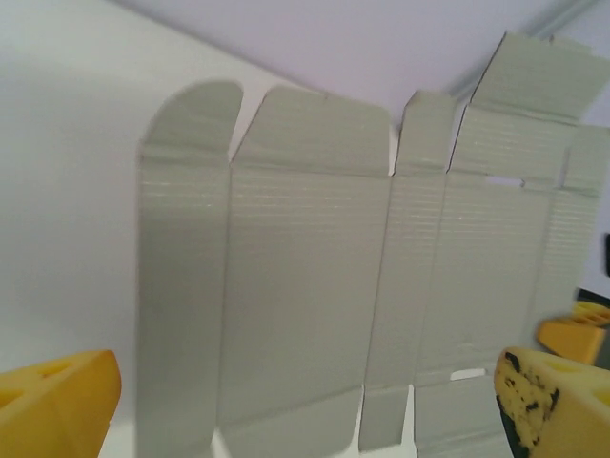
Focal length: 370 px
Q: the spot at <76, 57> further than 7.7 inches from cam
Reply YES or NO.
A: YES.
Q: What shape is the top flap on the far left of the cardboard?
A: Rounded on one side
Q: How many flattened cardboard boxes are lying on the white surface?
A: One
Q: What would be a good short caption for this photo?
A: Unfolded carton on a white table
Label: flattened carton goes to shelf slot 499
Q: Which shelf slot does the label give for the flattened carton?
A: Slot 499
Q: Estimate the distance from the camera to the spot at <382, 38>. Give it in inches.
A: Maybe 24.5 inches.
